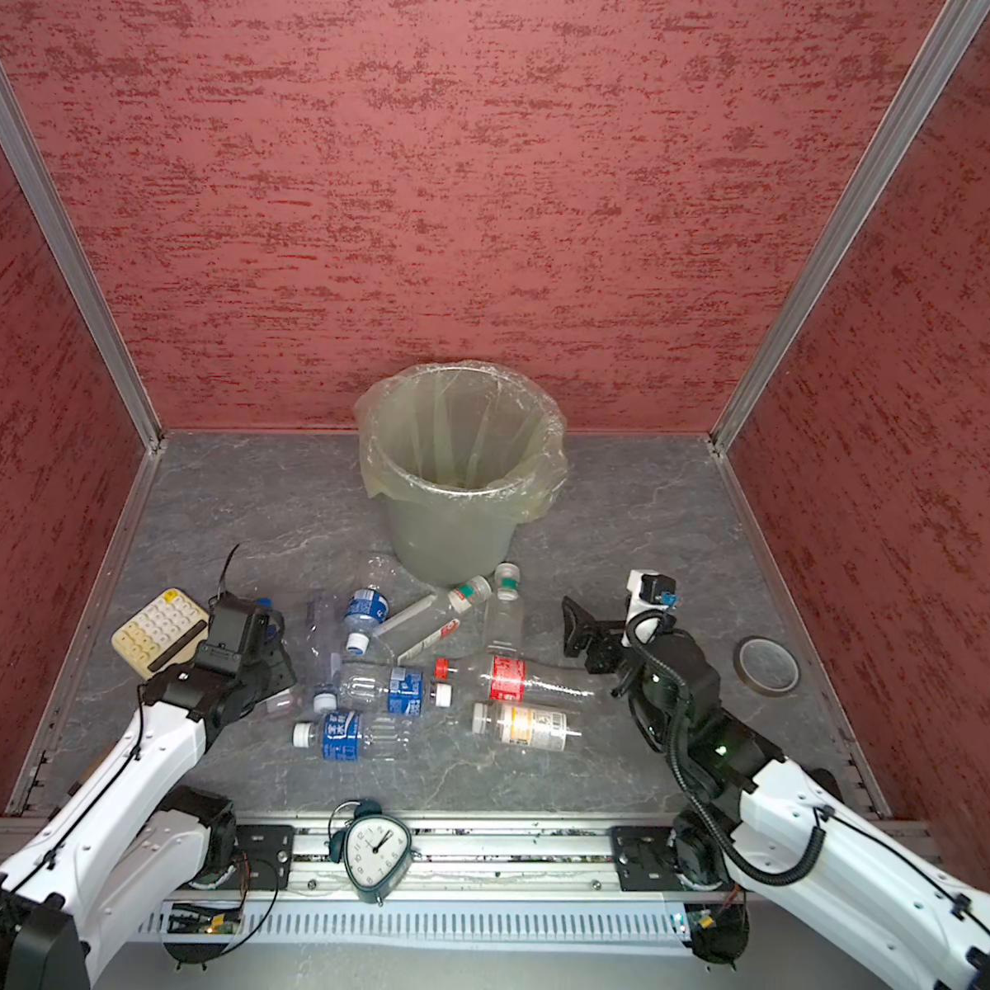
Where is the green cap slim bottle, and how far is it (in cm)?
(427, 616), 96.7 cm
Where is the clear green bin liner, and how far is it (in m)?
(492, 434), 0.980 m
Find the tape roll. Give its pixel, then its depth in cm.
(765, 661), 93.6 cm
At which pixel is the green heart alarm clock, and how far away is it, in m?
(374, 846), 0.732 m
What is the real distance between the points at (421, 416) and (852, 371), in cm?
66.2
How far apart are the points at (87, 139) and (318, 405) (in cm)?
56.0
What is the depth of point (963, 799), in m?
0.732
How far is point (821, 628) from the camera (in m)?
0.989
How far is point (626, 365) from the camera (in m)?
1.135
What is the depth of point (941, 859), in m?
0.762
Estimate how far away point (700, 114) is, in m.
0.797
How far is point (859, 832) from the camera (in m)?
0.511
